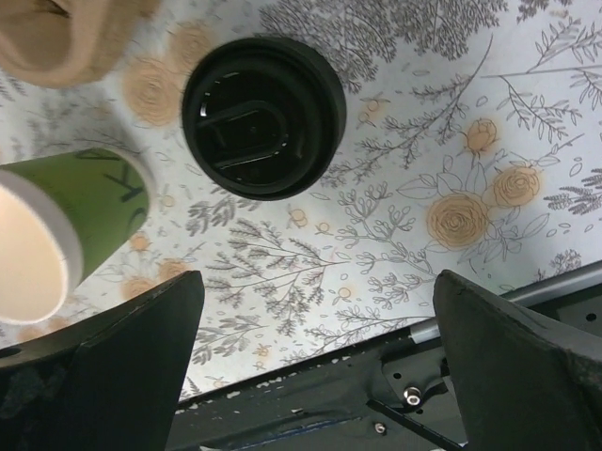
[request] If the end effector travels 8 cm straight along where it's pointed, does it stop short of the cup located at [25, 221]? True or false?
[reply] False
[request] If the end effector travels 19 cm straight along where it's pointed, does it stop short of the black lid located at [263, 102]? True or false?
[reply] False
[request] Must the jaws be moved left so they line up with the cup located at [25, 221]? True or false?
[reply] True
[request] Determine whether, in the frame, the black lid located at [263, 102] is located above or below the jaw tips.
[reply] Above
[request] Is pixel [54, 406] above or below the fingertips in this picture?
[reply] Below
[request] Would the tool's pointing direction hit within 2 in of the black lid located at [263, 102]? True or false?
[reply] True
